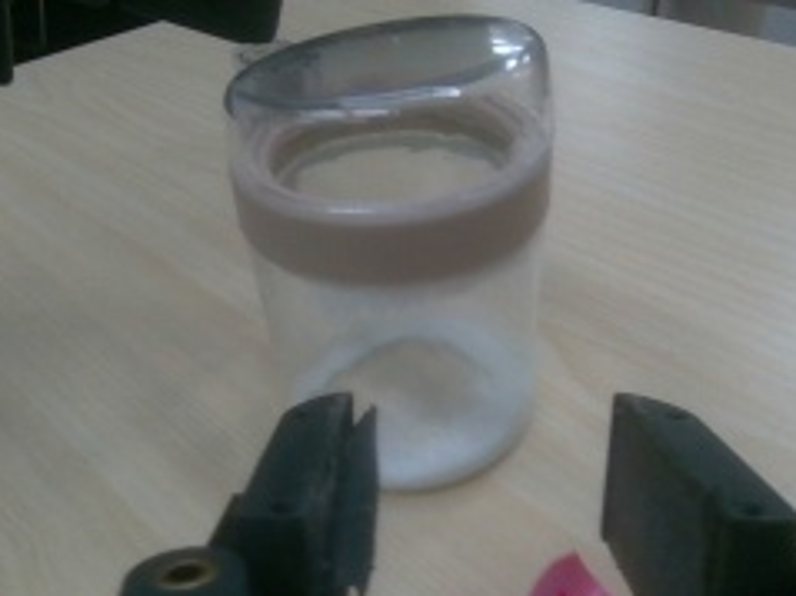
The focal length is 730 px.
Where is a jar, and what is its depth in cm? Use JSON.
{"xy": [401, 251], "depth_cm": 15.4}
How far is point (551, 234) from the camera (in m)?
0.31
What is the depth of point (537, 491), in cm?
21.2
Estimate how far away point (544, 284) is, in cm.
28.4
